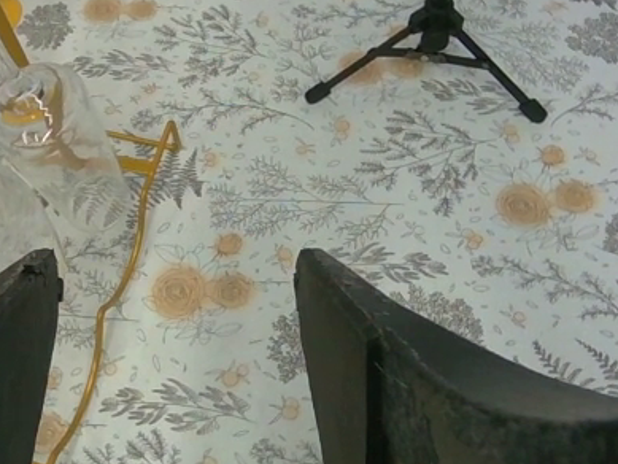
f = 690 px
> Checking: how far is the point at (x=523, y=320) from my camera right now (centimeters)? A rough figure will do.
About 54 centimeters.
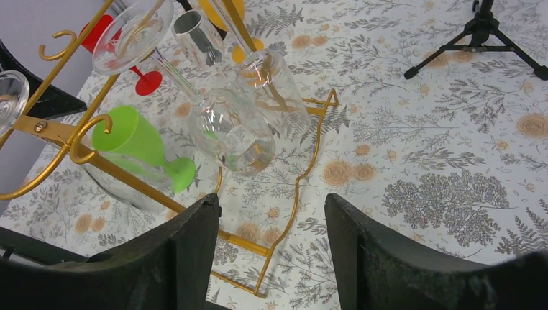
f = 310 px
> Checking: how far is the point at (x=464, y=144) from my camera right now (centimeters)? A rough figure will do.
About 45 centimeters.
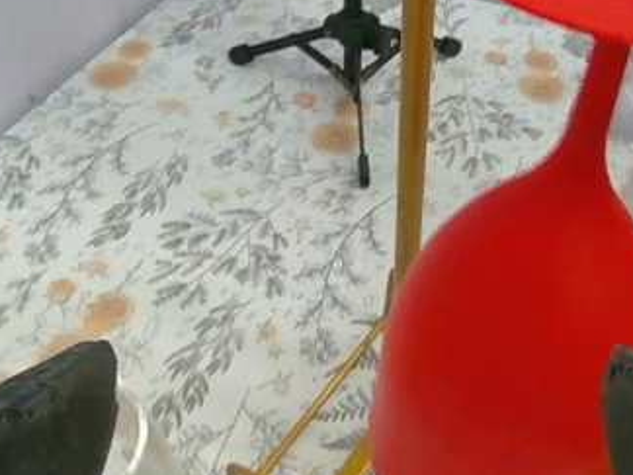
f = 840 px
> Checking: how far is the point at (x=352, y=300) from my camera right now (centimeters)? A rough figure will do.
About 53 centimeters.
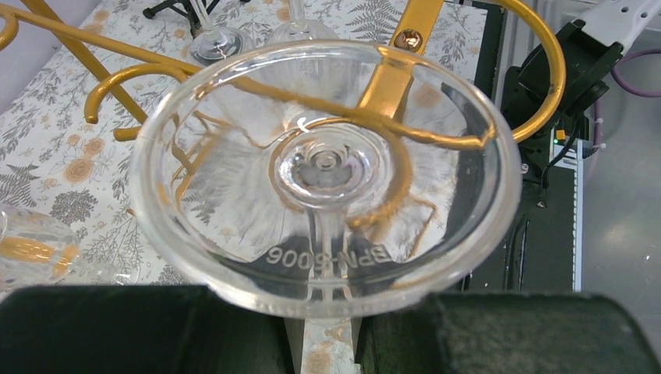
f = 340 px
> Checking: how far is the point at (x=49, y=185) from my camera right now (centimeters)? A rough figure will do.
About 47 centimeters.
